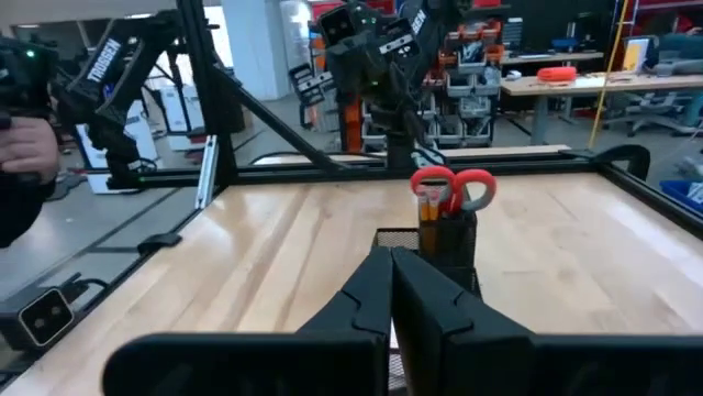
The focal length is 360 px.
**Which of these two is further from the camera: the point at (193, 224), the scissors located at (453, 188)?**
The point at (193, 224)

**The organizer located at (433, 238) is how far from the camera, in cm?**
About 33.6 cm

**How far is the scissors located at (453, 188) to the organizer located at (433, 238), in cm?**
About 5.7 cm

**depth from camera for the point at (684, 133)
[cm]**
About 300.2 cm

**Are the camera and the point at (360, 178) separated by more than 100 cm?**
No

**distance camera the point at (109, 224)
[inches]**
About 99.7 in

